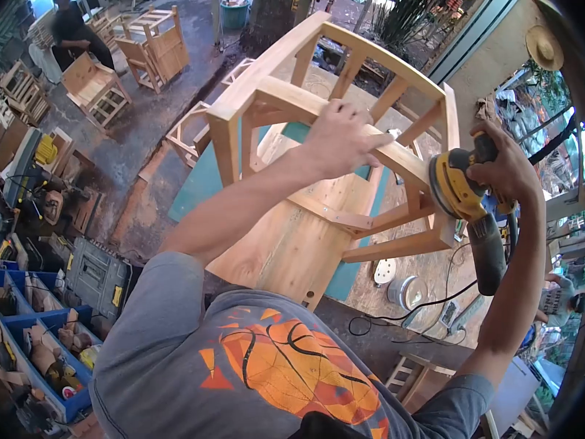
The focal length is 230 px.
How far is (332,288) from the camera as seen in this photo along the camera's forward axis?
0.74 metres

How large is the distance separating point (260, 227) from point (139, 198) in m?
1.42

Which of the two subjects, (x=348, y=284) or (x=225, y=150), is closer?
(x=225, y=150)

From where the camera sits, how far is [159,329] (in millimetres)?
168

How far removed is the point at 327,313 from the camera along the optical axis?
5.574ft

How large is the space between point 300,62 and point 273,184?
0.48m

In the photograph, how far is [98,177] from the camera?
141.6 centimetres

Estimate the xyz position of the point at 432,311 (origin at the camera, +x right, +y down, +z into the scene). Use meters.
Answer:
(0.659, 0.427, 0.837)

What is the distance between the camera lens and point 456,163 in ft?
0.92

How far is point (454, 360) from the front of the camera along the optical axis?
1.40m

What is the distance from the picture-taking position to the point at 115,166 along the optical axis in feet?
4.85

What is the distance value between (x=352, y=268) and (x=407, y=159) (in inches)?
20.22

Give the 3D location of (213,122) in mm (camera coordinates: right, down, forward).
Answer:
(-114, -143, 295)

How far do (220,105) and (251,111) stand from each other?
0.09 metres

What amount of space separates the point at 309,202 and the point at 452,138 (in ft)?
1.48

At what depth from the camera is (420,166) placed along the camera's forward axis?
13.05 inches

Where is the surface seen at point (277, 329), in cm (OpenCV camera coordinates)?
(-2.2, 17.7, 33.3)

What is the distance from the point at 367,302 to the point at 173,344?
0.77m

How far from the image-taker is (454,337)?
0.82 meters
